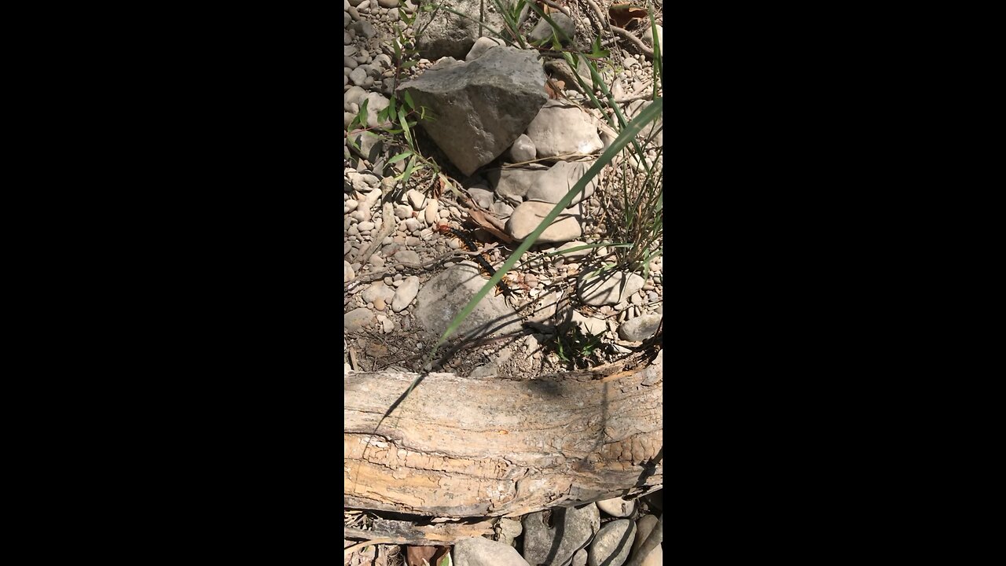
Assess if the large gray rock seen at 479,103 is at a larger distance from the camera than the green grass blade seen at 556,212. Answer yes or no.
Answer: yes
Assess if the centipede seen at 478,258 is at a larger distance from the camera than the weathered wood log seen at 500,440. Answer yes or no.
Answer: yes
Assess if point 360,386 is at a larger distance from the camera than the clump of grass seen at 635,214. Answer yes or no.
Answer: no
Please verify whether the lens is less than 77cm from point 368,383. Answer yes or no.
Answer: no
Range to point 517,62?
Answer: 137.7cm
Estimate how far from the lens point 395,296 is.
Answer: 129.9cm
